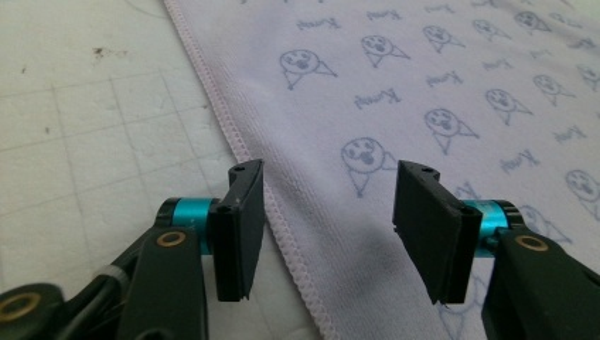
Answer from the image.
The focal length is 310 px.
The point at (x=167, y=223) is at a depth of 7.3 cm.
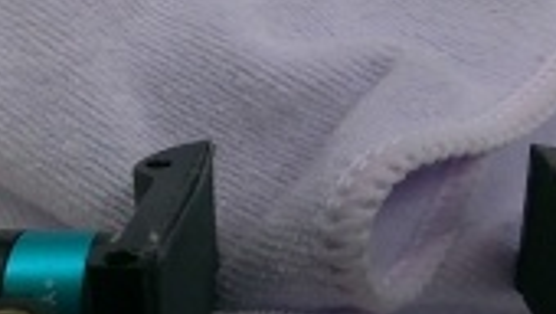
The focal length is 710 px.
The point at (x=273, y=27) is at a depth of 11.0 cm.
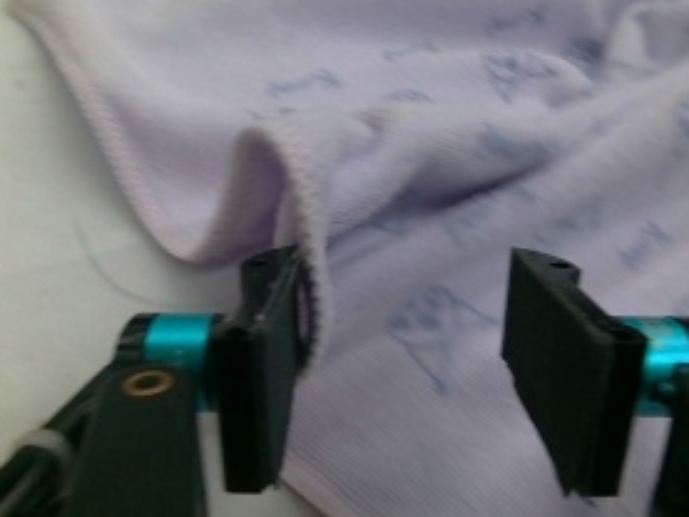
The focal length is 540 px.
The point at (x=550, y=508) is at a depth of 9.7 cm.
